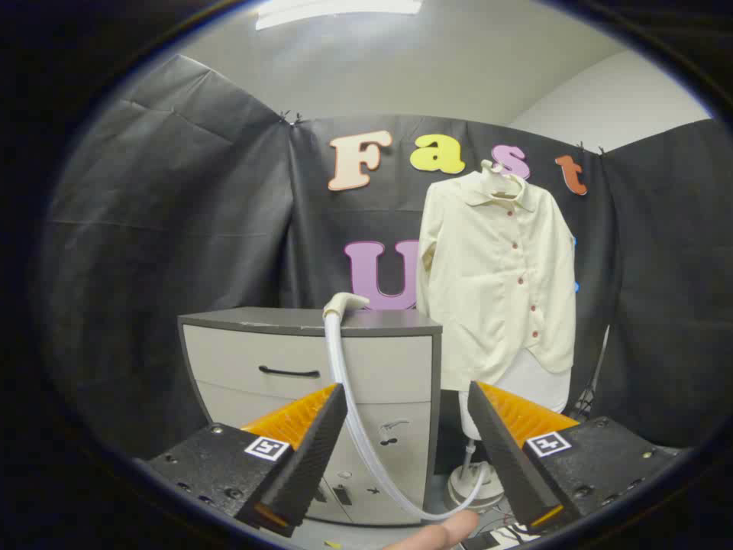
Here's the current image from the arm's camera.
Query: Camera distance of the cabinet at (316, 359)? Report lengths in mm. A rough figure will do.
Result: 392 millimetres
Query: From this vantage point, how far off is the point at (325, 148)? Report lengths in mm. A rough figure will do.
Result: 950 millimetres
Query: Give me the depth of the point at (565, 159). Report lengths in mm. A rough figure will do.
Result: 882 millimetres
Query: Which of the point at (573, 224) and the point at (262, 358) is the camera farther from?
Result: the point at (573, 224)
